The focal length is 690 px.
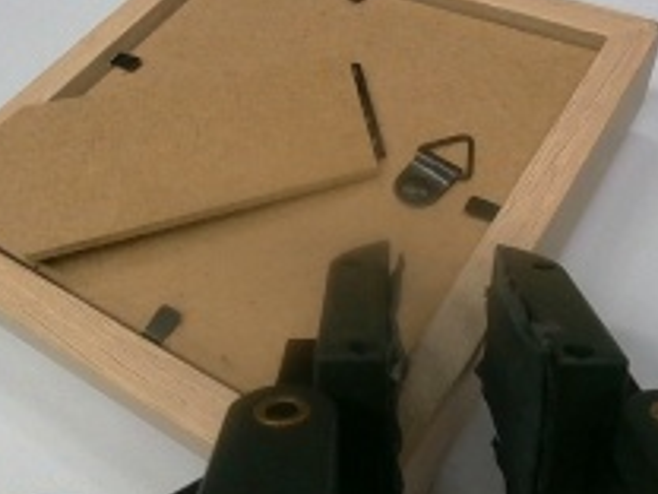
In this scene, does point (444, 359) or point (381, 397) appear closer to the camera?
point (381, 397)

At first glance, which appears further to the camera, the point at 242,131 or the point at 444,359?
the point at 242,131

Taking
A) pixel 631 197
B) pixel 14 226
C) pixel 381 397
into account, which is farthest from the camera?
pixel 631 197

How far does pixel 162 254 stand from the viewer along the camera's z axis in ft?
0.387

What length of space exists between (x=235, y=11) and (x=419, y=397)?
0.377 ft

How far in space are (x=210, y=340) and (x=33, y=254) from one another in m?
0.037

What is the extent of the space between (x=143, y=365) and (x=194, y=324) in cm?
1.0

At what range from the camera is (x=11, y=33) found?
231 mm

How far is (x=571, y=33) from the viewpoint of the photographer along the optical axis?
0.137m

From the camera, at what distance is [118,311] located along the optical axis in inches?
4.39

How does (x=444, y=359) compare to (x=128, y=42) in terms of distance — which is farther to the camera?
(x=128, y=42)

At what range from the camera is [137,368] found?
99 millimetres

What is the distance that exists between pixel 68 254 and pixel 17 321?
1.8 centimetres

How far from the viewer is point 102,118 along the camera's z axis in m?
0.138

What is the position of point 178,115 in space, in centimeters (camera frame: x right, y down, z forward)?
(-2.9, -2.5, 13.6)

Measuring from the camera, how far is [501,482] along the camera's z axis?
0.124 metres

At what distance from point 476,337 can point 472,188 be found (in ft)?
0.100

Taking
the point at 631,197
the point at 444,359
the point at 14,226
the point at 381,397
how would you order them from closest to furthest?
the point at 381,397 < the point at 444,359 < the point at 14,226 < the point at 631,197

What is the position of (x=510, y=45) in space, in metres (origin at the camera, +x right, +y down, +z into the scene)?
(0.038, -0.042, 0.142)

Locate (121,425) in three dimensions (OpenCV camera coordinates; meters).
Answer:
(-0.042, 0.037, 0.143)

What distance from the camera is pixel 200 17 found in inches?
6.74

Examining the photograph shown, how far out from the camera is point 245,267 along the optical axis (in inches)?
4.41

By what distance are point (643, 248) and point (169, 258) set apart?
0.100m
